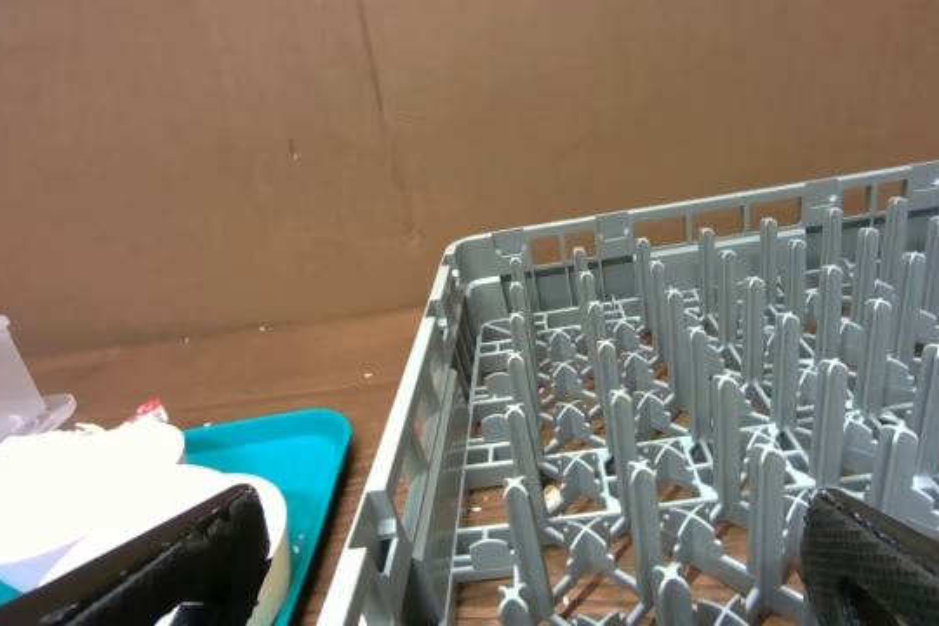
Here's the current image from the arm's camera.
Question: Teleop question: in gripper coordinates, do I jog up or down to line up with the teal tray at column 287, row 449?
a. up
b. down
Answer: b. down

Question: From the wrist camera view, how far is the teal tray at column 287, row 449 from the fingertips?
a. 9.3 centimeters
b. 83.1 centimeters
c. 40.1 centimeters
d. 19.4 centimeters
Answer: c. 40.1 centimeters

